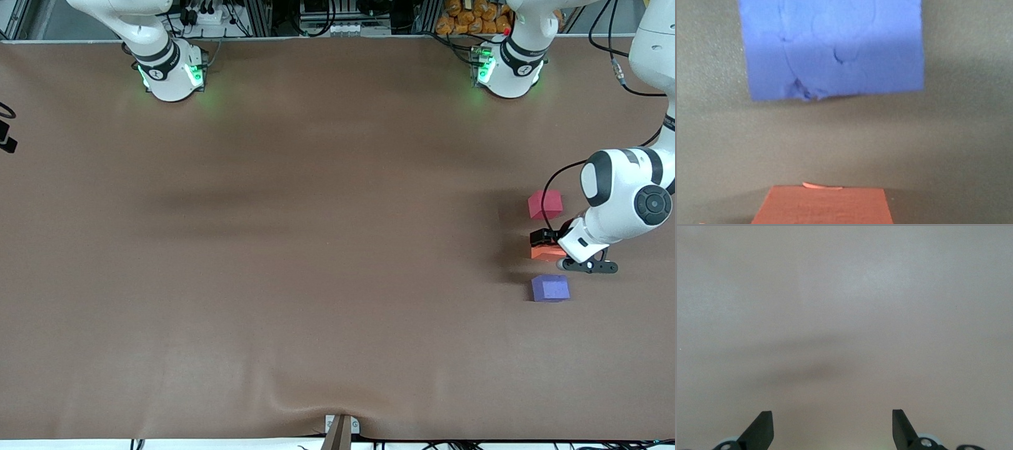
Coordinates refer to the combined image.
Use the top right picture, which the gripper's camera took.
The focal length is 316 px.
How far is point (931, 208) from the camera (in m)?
0.183
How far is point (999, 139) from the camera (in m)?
0.175
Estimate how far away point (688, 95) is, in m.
0.164
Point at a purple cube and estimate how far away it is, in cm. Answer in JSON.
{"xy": [828, 25], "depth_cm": 10.3}
